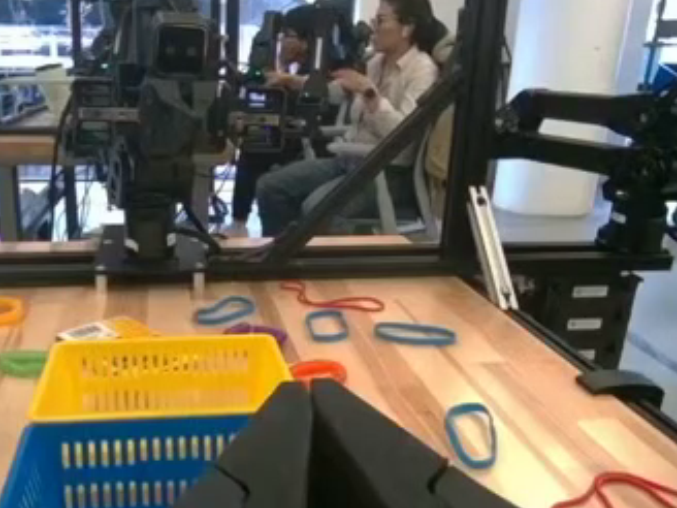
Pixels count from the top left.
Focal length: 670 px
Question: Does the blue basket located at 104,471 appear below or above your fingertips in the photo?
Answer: The blue basket located at 104,471 appears below the fingertips in the photo.

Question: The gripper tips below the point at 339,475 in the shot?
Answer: No.

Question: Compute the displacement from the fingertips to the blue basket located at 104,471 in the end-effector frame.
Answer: That's 9.5 cm to the left, 16.9 cm down and 22.4 cm forward.

